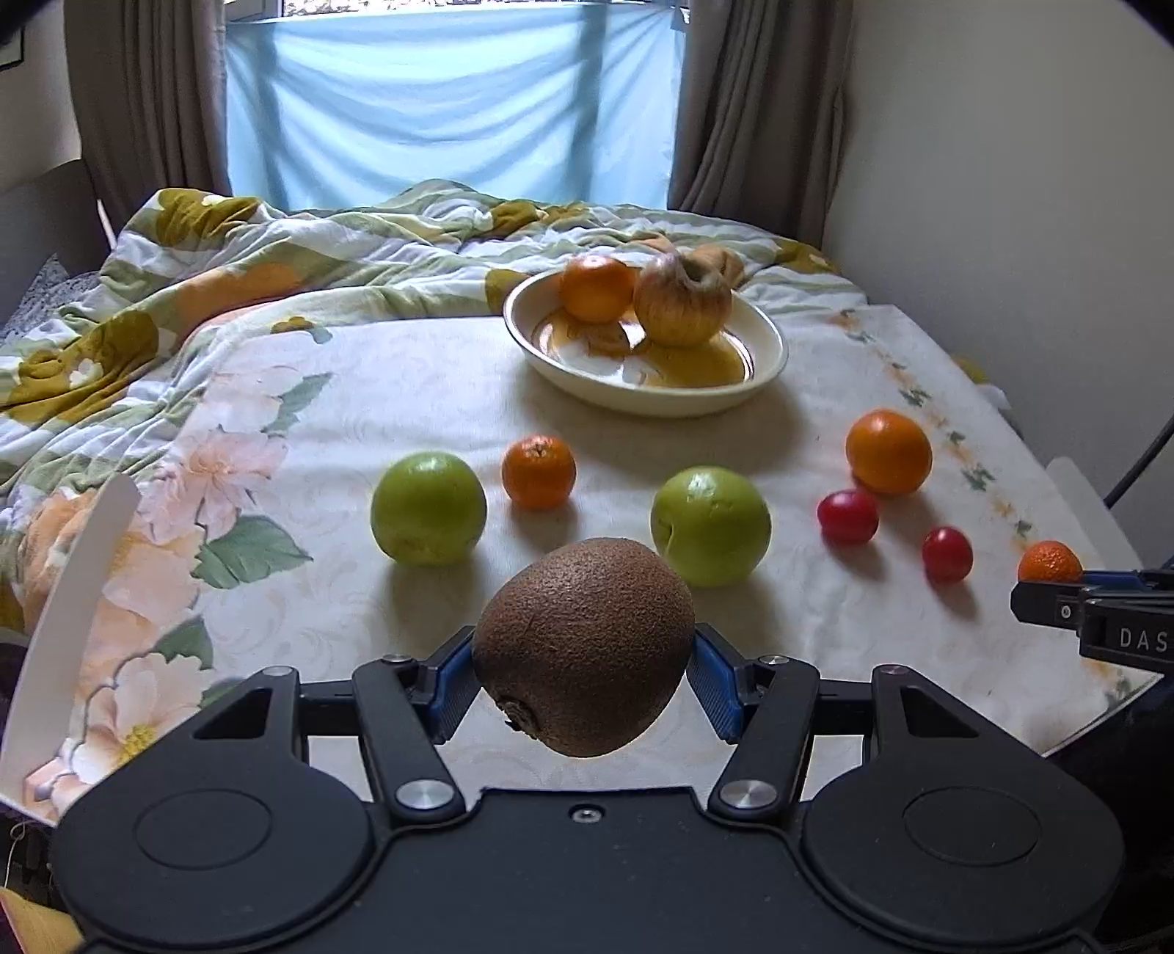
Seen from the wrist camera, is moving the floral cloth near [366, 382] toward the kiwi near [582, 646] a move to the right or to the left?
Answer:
right
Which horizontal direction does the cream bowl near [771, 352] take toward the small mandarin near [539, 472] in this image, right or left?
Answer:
left
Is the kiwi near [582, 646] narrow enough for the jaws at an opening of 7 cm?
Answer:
Yes.
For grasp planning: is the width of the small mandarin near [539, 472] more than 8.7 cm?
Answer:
No.
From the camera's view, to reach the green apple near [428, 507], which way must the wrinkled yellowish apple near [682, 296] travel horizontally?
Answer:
left
